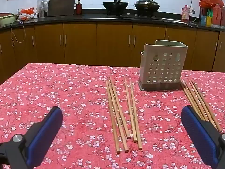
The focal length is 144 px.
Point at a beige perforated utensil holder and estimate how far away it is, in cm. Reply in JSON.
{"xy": [161, 67], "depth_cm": 40.9}
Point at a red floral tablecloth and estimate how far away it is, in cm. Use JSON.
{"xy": [41, 90], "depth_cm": 38.4}
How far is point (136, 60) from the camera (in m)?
1.630
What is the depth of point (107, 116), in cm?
31.6
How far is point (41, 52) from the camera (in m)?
1.508
